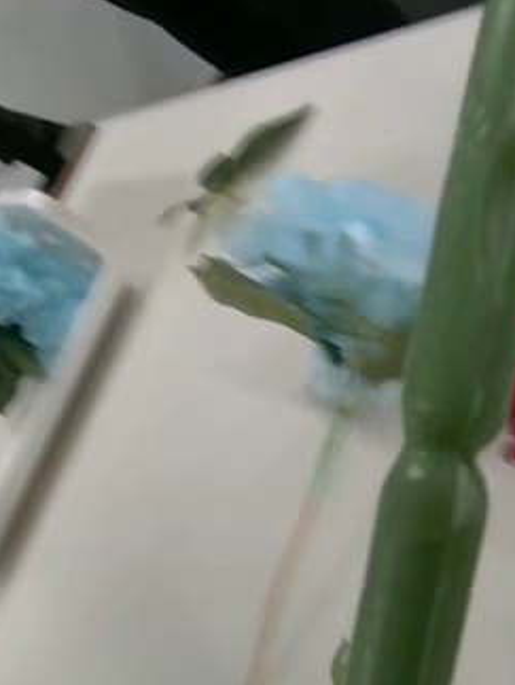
(1) Distance of the spot at pixel (126, 43) from the lens in mm? Leave out the unit.
Solution: 2608
(2) Measure the straight-line distance from the spot at pixel (242, 66) to the spot at pixel (460, 66). Answer in mm. Leave out the unit.
Solution: 1183
(3) the spot at pixel (460, 66) further from lens than the spot at pixel (359, 520)
Solution: Yes.
(4) The spot at pixel (219, 524) — depth in mm? Leave out the unit.
Solution: 515
(5) How far does the spot at pixel (219, 524) sit from the spot at pixel (54, 594) in mm? Leave out the unit.
Solution: 198
(6) Does the spot at pixel (54, 594) fall at a range of less than 1600 mm from the camera?
Solution: Yes.
(7) From where the camera stands, is the spot at pixel (427, 153) or the spot at pixel (242, 66) closer?
Solution: spot at pixel (427, 153)
